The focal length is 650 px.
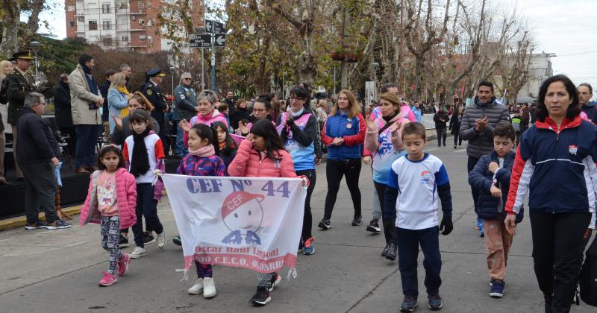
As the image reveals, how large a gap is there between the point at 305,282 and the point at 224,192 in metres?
1.25

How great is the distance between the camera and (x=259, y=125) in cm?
588

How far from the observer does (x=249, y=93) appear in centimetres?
4344

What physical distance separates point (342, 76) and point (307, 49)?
296 inches

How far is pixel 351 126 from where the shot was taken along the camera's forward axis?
8.20 m

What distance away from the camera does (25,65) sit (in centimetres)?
1038

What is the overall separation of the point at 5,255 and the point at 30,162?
1829mm

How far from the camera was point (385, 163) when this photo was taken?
24.1ft

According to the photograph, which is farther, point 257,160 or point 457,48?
point 457,48

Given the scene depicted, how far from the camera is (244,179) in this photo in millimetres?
5664

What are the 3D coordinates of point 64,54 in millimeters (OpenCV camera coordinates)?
(-17918, -7802, 49438)

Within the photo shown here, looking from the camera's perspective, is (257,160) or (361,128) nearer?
(257,160)

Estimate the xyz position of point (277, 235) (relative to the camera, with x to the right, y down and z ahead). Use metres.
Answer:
(-0.18, 0.69, 5.62)

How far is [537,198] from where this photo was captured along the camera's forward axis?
4.48 metres

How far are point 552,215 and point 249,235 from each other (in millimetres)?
2519

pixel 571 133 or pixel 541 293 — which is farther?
pixel 541 293

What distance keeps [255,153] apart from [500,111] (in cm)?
346

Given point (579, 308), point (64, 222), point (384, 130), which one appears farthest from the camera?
point (64, 222)

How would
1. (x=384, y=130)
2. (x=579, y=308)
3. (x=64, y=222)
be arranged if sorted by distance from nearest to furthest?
1. (x=579, y=308)
2. (x=384, y=130)
3. (x=64, y=222)

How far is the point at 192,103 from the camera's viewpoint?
1352 cm

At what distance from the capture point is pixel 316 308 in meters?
5.41

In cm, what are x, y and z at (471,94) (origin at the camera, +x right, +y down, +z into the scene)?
(1803, -650, 6738)

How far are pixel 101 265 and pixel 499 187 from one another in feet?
14.2
